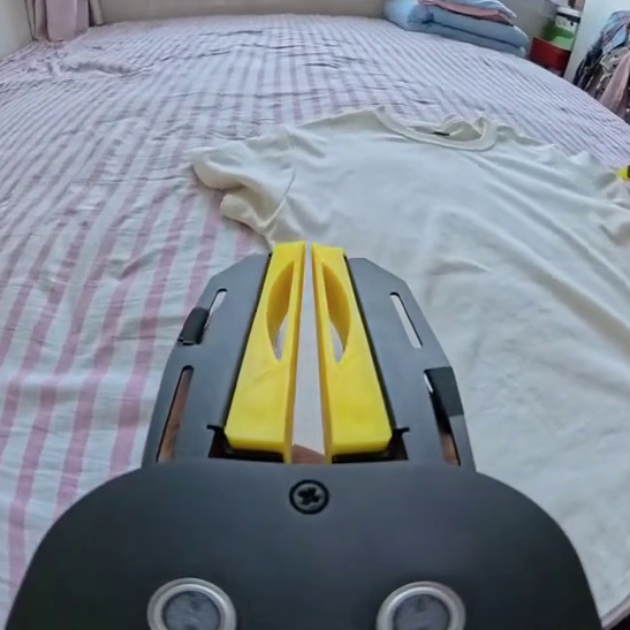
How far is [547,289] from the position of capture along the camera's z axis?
0.738 ft

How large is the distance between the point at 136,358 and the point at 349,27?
3.802 feet

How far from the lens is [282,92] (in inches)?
16.88

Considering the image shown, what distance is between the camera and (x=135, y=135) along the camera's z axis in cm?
33.6

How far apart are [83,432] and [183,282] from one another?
124 mm

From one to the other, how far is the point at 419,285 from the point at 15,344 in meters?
0.302

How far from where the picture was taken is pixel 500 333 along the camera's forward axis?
0.678 feet

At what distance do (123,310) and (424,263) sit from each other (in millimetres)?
224

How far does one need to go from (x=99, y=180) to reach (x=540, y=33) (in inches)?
85.30

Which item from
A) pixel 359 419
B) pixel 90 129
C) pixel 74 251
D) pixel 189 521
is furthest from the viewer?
pixel 90 129

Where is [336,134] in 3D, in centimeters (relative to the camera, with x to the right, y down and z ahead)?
(2.9, -21.5, 34.8)

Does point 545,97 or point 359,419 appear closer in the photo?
point 359,419

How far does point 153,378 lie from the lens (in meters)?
0.184

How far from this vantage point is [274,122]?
37.1cm

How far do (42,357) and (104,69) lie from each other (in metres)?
0.722

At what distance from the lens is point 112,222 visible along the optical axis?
0.249 metres

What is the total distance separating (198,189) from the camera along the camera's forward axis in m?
0.286

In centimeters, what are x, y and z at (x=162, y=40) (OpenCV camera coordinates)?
(-43.3, -75.0, 62.5)

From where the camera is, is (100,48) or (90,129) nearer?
(90,129)

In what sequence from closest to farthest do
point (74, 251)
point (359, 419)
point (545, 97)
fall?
point (359, 419) → point (74, 251) → point (545, 97)

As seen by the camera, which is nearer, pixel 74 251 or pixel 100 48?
pixel 74 251

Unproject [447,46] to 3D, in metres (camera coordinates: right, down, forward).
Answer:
(0.428, -0.789, 0.715)

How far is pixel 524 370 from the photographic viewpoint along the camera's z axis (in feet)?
0.632
